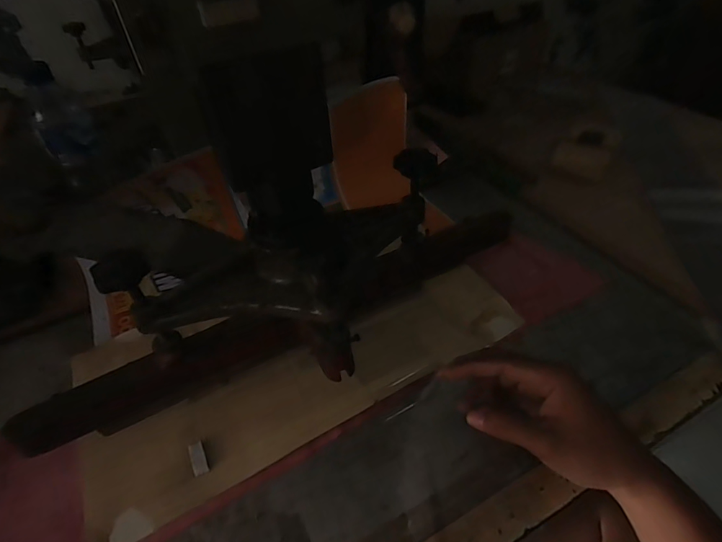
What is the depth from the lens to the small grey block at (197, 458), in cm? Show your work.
Edges: (194, 443), (202, 474)
Physical size across the line of sight ≈ 2.9 cm
Size in the image = √((202 − 194)² + (474 − 443)²) = 32 px
Focal length ≈ 420 px
Distance = focal length × physical size ÷ size in the image = 420 × 2.9 ÷ 32 = 38.1 cm
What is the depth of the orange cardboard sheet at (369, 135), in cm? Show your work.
Edges: (367, 83), (374, 206)
Physical size across the line of sight ≈ 17.7 cm
Size in the image = √((374 − 367)² + (206 − 83)²) = 123 px
Distance = focal length × physical size ÷ size in the image = 420 × 17.7 ÷ 123 = 60.4 cm
